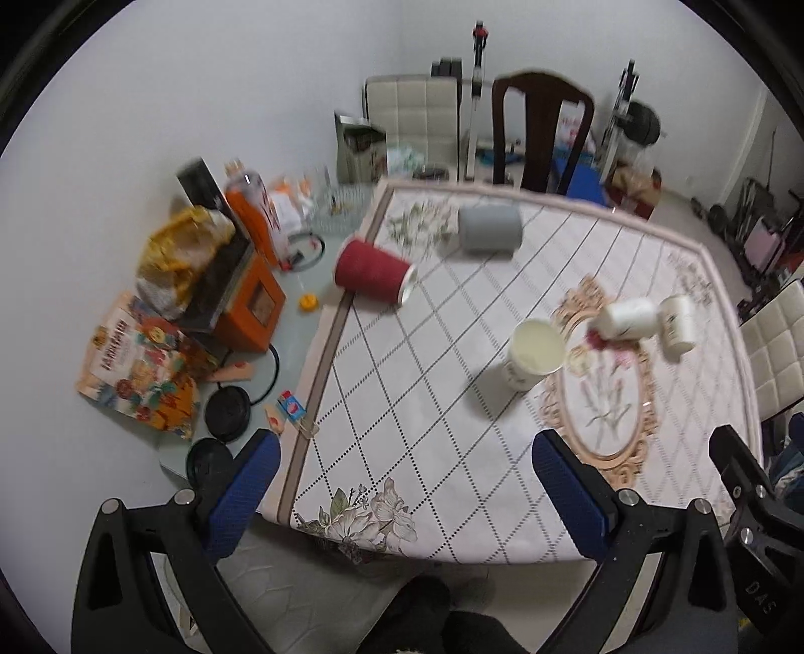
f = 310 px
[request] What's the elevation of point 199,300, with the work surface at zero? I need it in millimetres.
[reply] 128
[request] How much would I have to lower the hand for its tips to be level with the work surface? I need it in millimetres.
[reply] 271
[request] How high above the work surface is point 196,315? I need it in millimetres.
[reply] 129
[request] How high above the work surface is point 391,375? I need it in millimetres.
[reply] 0
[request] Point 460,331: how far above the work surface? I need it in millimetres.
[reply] 0
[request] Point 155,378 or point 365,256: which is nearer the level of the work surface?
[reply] point 365,256
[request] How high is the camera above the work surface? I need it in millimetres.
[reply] 402
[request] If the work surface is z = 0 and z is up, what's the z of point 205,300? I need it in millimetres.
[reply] 128
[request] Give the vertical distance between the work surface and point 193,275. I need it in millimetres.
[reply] 131
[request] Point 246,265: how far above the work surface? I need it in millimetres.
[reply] 122
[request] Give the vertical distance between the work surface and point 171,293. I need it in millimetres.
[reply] 130
